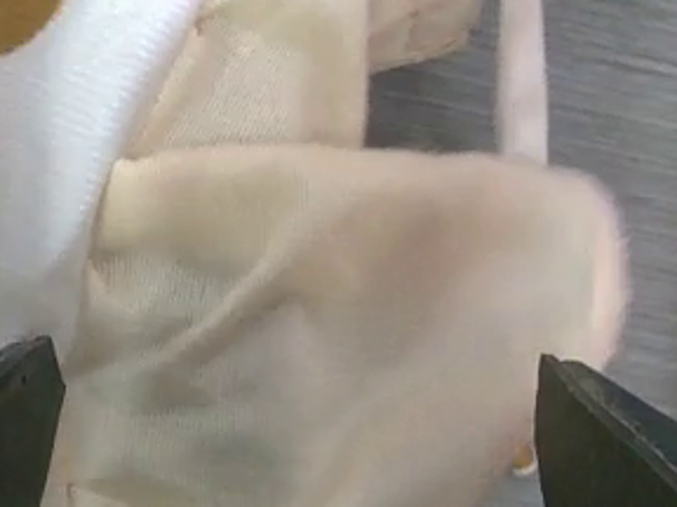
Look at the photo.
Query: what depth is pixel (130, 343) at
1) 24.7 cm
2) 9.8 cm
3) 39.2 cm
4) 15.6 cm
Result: 4)
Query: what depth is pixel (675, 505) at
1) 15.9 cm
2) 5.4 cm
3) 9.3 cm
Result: 3)
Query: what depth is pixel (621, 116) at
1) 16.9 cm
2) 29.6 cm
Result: 2)
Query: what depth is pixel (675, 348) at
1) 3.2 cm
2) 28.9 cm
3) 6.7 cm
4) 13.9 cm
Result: 2)
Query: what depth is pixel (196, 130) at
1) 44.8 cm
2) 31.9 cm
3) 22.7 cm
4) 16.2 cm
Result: 4)
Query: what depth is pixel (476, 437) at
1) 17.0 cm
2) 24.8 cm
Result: 1)
